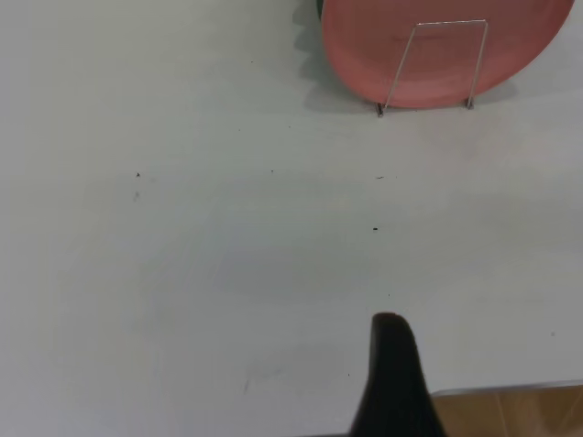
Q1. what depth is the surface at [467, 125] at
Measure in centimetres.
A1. I'd say 51.1 cm.

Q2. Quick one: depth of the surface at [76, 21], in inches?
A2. Depth: 22.9 in.

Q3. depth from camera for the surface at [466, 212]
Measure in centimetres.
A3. Depth: 47.0 cm.

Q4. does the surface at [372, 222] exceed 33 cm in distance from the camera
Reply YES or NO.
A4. YES

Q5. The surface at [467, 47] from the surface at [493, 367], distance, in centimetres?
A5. approx 27.3 cm

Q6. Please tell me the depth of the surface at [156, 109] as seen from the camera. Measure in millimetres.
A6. The surface at [156, 109] sits about 529 mm away.

